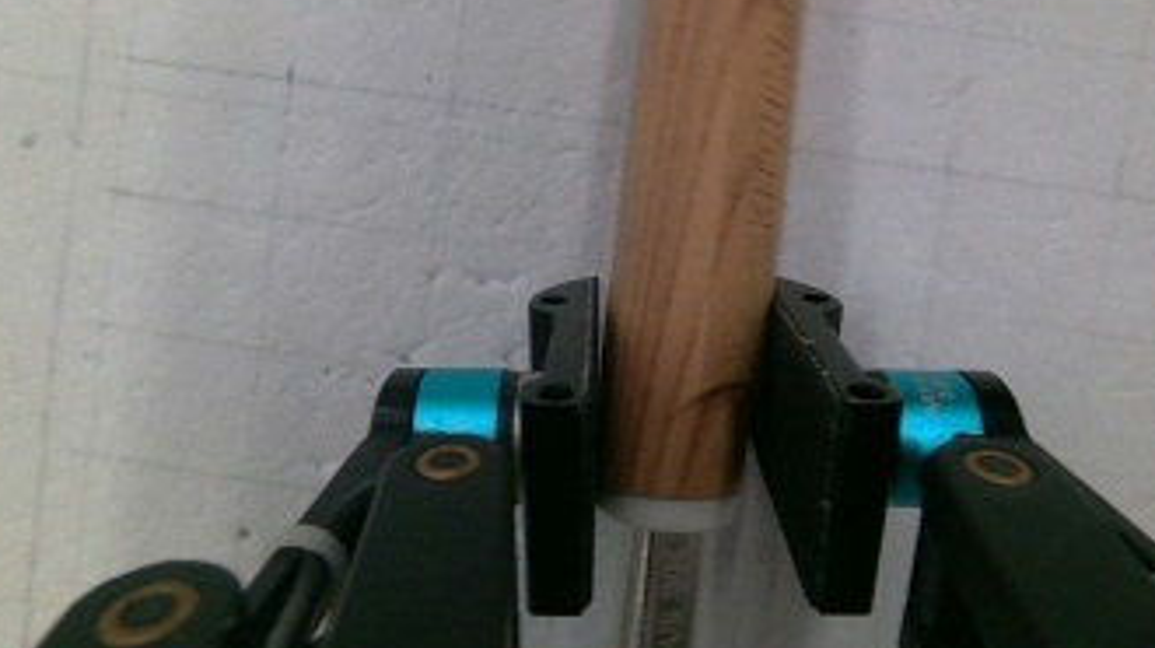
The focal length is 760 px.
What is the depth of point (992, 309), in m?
0.11
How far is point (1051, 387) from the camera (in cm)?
10.8
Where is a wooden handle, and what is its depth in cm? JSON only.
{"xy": [715, 75], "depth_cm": 7.9}
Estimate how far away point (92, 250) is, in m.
0.11
